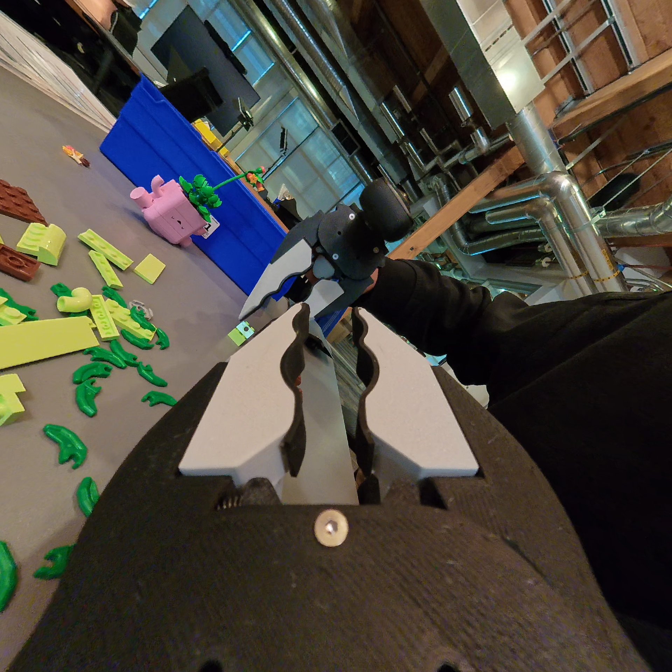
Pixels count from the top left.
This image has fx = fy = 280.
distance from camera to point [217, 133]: 4.742 m
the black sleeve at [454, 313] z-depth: 0.415 m
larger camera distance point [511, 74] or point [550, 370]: point [511, 74]
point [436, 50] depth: 3.131 m
